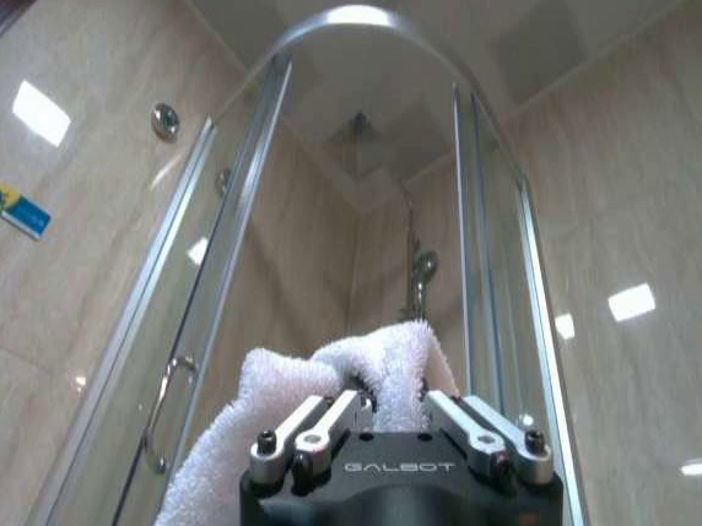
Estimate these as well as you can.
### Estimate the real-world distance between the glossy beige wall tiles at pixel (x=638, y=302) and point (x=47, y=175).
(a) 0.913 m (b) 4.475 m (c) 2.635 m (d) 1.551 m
d

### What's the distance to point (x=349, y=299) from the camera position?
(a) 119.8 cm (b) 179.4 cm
b

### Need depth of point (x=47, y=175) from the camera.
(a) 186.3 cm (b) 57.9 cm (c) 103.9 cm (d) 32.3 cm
c

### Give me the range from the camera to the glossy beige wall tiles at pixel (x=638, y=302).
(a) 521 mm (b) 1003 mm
b

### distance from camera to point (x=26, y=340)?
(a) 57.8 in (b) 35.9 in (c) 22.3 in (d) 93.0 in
b

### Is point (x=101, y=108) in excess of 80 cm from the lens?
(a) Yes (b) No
a

